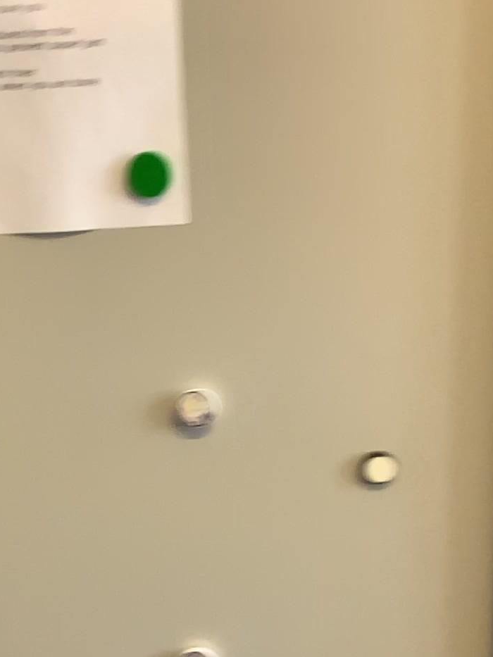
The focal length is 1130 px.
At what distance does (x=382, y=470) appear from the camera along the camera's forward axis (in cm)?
85

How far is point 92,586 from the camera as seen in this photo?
865mm

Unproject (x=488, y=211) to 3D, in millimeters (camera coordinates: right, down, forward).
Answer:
(168, -80, 807)

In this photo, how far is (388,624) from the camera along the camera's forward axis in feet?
2.89

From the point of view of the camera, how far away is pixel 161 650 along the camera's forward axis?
877 millimetres

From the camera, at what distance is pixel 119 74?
0.78 metres

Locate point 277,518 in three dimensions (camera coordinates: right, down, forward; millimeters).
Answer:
(24, 146, 859)

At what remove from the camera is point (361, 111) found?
0.80 metres

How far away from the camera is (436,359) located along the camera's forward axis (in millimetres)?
832

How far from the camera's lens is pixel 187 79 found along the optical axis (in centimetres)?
79

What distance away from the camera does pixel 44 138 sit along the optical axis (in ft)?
2.60

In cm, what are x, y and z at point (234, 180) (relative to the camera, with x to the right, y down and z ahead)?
(-1, -10, 80)
